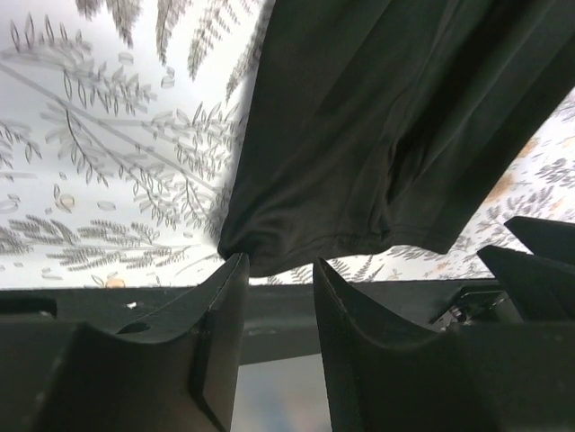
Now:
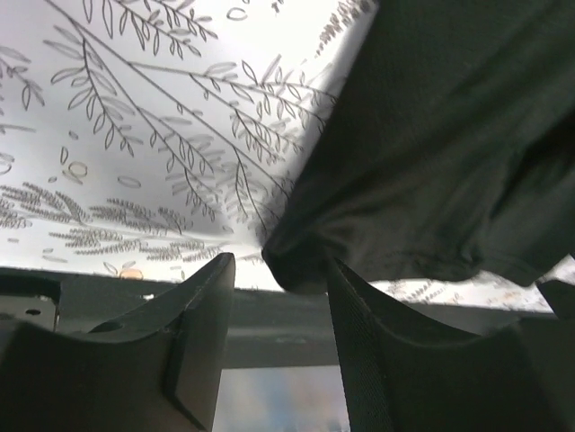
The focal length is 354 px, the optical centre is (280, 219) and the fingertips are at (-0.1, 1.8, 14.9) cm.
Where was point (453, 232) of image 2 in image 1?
[362, 213]
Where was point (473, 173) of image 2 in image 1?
[365, 166]
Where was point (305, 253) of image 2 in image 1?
[249, 243]
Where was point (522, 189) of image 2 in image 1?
[403, 173]
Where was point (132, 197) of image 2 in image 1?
[110, 217]
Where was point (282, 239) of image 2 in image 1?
[230, 236]
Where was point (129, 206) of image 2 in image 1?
[108, 225]
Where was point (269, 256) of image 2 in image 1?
[222, 251]
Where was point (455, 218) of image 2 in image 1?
[361, 201]
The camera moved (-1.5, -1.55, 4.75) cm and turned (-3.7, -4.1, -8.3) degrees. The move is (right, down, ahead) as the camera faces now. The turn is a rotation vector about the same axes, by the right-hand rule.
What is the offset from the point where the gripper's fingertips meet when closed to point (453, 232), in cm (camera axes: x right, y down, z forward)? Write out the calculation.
In image 1: (362, 213)
Lens distortion: small
Corrected for the turn = (362, 213) rotated by (3.7, 4.1, 8.3) degrees = (391, 204)
Parallax in x = 391 - 453 = -62 px
Pixels from centre = 391 - 280 = 111 px
Depth = (focal length * move right - pixels from centre * move ahead) / parallax = (354 * (-1.5) - 111 * 4.75) / (-62) = (-531 - 527.25) / (-62) = -1058.25 / (-62) = 17.1 cm
Right of the camera = (x - centre x) * depth / focal length = (453 - 280) * 17.1 / 354 = 8.4 cm
Down from the camera = (y - centre y) * depth / focal length = (232 - 219) * 17.1 / 354 = 0.6 cm
From the fingertips = (right, down, depth) - fingertips = (8.4, 0.6, 17.1) - (-0.1, 1.8, 14.9) = (8.5, -1.2, 2.2) cm
Would closing now pinch that exact spot? no
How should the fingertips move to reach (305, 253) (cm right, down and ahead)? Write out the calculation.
In image 1: (249, 243)
Lens distortion: small
Corrected for the turn = (249, 243) rotated by (3.7, 4.1, 8.3) degrees = (273, 217)
Parallax in y = 217 - 253 = -36 px
Pixels from centre = 217 - 219 = -2 px
Depth = (focal length * move down - pixels from centre * move ahead) / parallax = (354 * (-1.55) - (-2) * 4.75) / (-36) = (-548.7 - (-9.5)) / (-36) = -539.2 / (-36) = 15.0 cm
Right of the camera = (x - centre x) * depth / focal length = (305 - 280) * 15.0 / 354 = 1.1 cm
Down from the camera = (y - centre y) * depth / focal length = (253 - 219) * 15.0 / 354 = 1.4 cm
From the fingertips = (right, down, depth) - fingertips = (1.1, 1.4, 15.0) - (-0.1, 1.8, 14.9) = (1.2, -0.4, 0.1) cm
Would closing now pinch that exact spot? yes
